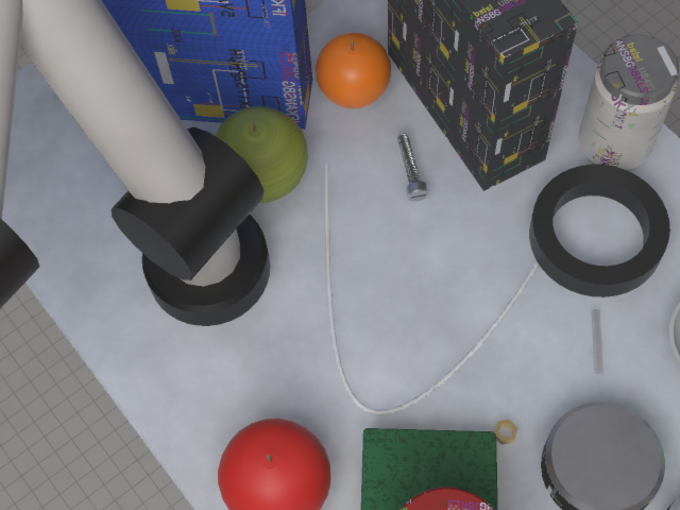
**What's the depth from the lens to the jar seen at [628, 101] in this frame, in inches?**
About 35 in.

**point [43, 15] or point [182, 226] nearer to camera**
Point [43, 15].

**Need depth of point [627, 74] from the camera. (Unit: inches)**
About 35 in.

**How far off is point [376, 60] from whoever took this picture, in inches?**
About 38 in.

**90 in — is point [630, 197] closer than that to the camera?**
Yes.

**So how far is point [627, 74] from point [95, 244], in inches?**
About 18 in.

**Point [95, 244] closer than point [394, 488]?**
No.

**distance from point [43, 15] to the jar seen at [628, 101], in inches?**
About 17 in.

